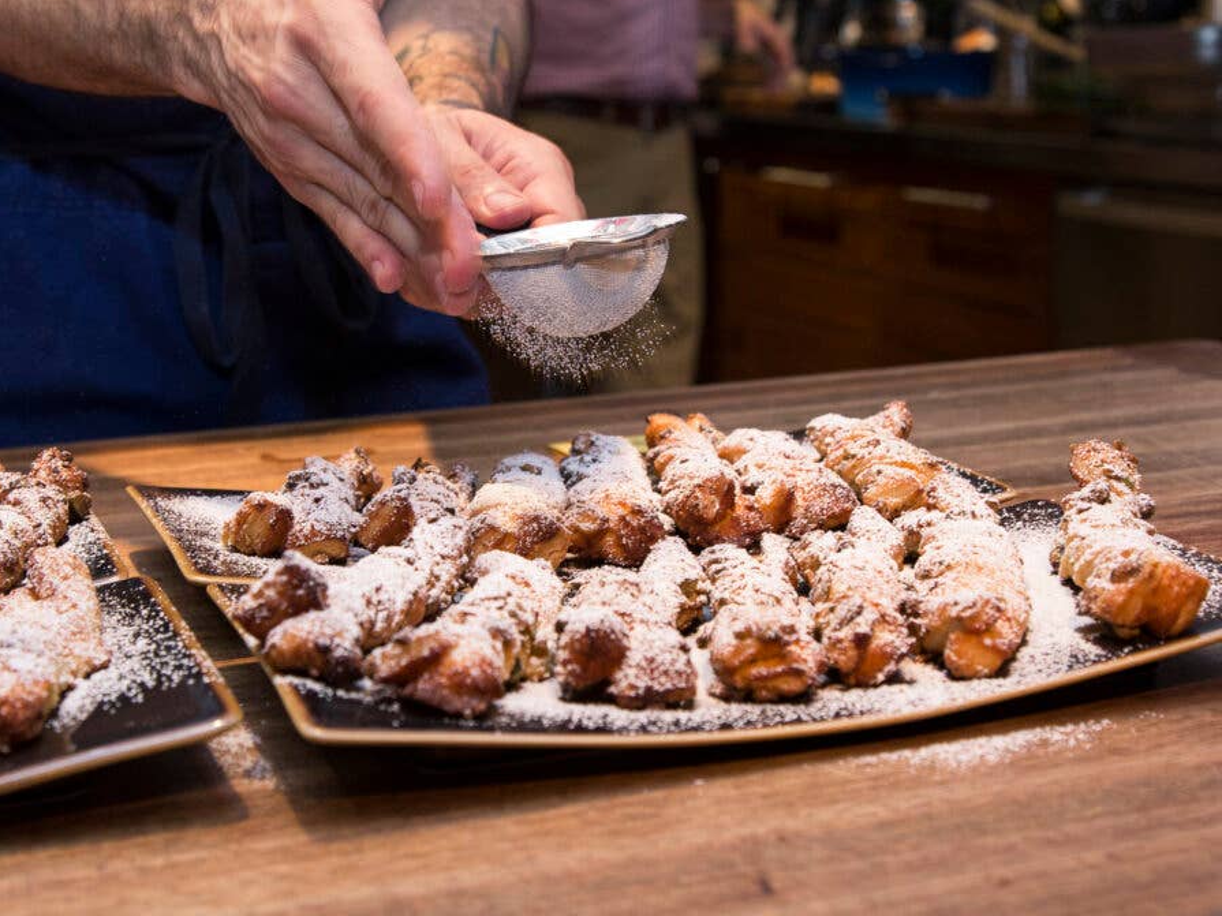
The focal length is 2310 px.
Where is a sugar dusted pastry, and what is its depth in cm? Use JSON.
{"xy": [366, 601], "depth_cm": 86.7}
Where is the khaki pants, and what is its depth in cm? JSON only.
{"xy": [642, 190], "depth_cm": 248.6}
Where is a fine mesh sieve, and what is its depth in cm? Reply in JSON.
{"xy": [579, 270], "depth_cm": 103.8}
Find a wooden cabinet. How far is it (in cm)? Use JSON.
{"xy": [871, 266], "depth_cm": 285.1}
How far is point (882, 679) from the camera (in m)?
0.857
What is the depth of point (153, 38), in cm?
110.9
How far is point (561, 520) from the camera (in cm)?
98.5
